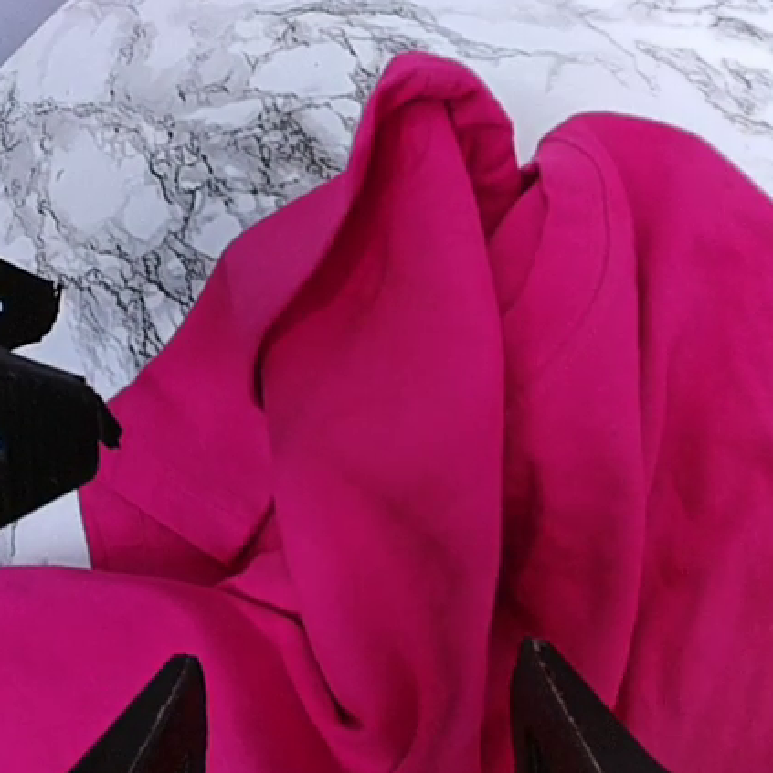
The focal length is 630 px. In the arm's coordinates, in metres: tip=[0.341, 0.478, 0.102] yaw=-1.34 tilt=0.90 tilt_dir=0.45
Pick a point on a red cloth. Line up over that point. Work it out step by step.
Red cloth: pixel (476, 404)
Spot straight below the gripper: (402, 666)
Gap right in the image ~ 0.021 m
Gap up in the image ~ 0.059 m
Image right, in the arm's axes = (cos(yaw), sin(yaw)) = (cos(-1.34), sin(-1.34)) = (0.229, -0.973)
Image up, in the arm's axes = (-sin(yaw), cos(yaw)) = (0.973, 0.229)
Move = gap right * image right + gap up * image up = 0.021 * (0.229, -0.973) + 0.059 * (0.973, 0.229) = (0.062, -0.007) m
Goal = tip + move = (0.341, 0.478) + (0.062, -0.007) = (0.403, 0.471) m
Length of the move = sqrt(0.062**2 + (-0.007)**2) = 0.062 m
Lined up before the move (within 0.02 m)? 0.062 >= 0.02, so no
